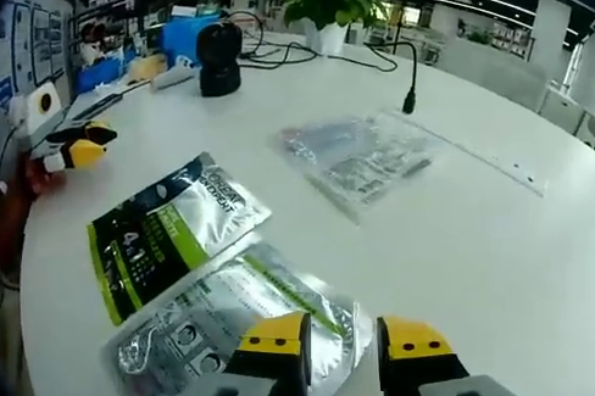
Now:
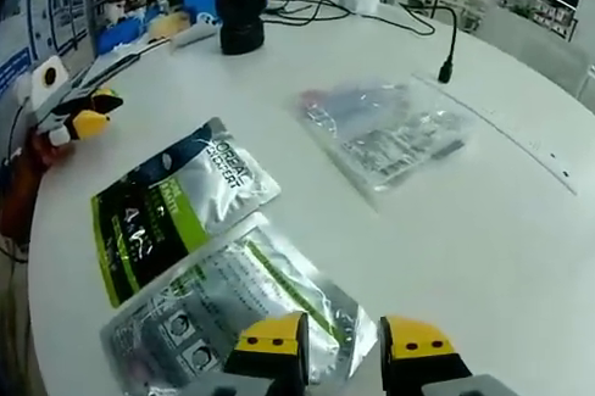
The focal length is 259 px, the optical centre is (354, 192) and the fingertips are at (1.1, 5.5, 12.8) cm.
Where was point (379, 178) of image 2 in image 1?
[358, 196]
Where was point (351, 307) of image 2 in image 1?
[349, 304]
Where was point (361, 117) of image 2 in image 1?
[337, 148]
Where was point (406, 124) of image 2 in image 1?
[378, 150]
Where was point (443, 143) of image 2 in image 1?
[411, 163]
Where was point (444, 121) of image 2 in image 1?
[411, 145]
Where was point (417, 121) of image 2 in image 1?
[387, 147]
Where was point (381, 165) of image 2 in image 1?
[358, 185]
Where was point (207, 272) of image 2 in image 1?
[212, 285]
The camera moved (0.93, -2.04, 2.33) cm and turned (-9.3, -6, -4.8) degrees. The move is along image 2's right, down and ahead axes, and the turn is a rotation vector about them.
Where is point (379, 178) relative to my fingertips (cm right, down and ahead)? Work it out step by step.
Same point in image 1: (358, 196)
Lens distortion: small
With the camera's turn undone = (358, 196) rotated by (9.3, 6, 4.8) degrees = (387, 155)
Parallax in y = 155 - 178 = -23 px
Pixels from centre = 155 - 192 = -37 px
Depth = (focal length × move down - pixels from centre × move ahead) / parallax = (259 × (-2.04) - (-37) × 2.33) / (-23) = (-528.36 - (-86.21)) / (-23) = -442.15 / (-23) = 19.2 cm
Right of the camera = (x - centre x) × depth / focal length = (379 - 354) × 19.2 / 259 = 1.9 cm
Down from the camera = (y - centre y) × depth / focal length = (178 - 192) × 19.2 / 259 = -1.0 cm
From the fingertips = (right, down, depth) - fingertips = (1.9, -1.0, 19.2) - (1.1, 5.5, 12.8) = (0.8, -6.5, 6.4) cm
Would closing now pinch that exact spot? no
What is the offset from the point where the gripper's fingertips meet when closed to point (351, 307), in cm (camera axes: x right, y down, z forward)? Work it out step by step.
Same point in image 1: (349, 304)
Lens distortion: small
With the camera's turn undone = (349, 304) rotated by (9.3, 6, 4.8) degrees = (369, 257)
Parallax in y = 257 - 307 = -50 px
Pixels from centre = 257 - 192 = 65 px
Depth = (focal length × move down - pixels from centre × move ahead) / parallax = (259 × (-2.04) - 65 × 2.33) / (-50) = (-528.36 - 151.45) / (-50) = -679.81 / (-50) = 13.6 cm
Right of the camera ≈ -0.2 cm
Down from the camera ≈ 6.5 cm
From the fingertips = (right, down, depth) - fingertips = (-0.2, 6.5, 13.6) - (1.1, 5.5, 12.8) = (-1.3, 1.0, 0.8) cm
Would closing now pinch that exact spot? maybe
